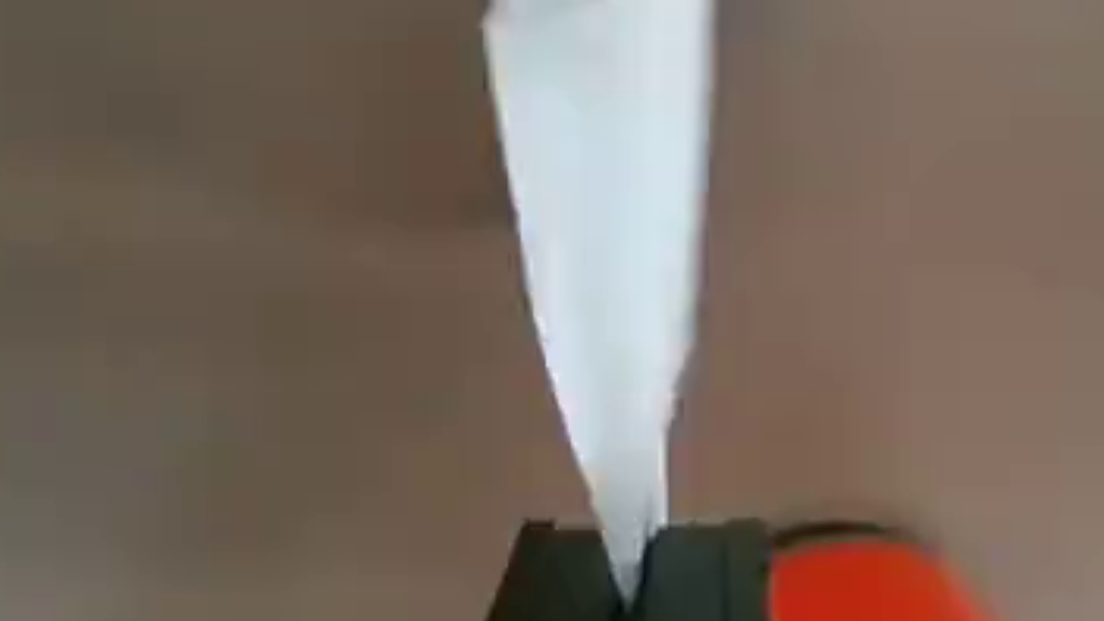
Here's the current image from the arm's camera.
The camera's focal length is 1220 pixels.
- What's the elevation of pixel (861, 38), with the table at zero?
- 0 cm
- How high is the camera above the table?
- 42 cm
